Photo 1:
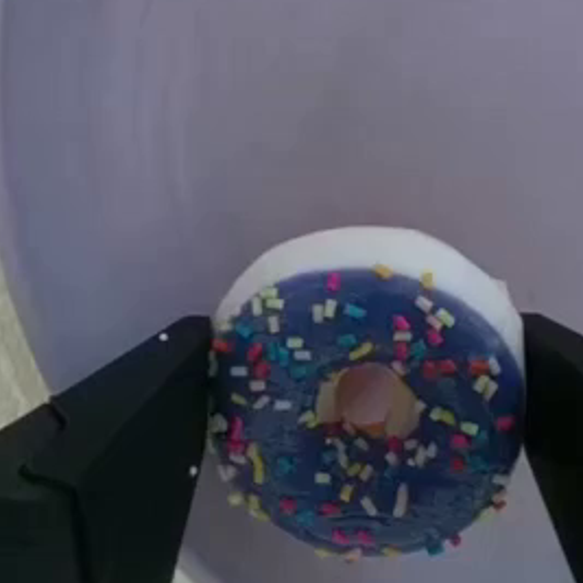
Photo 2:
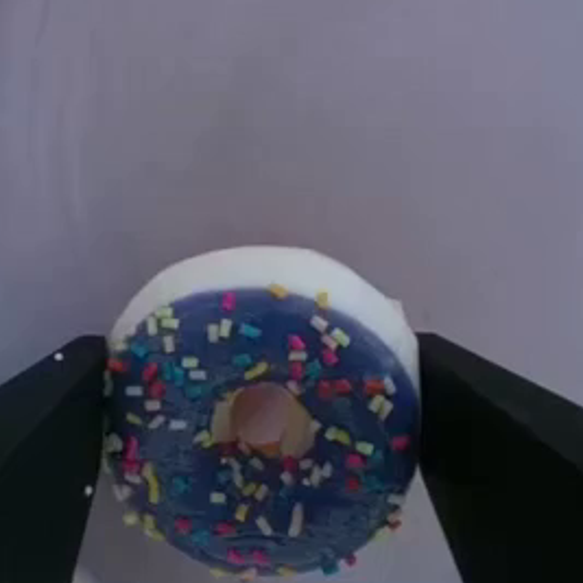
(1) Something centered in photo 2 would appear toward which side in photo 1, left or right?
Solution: right
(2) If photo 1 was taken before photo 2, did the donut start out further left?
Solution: no
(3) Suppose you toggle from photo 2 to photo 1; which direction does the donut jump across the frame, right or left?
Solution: right
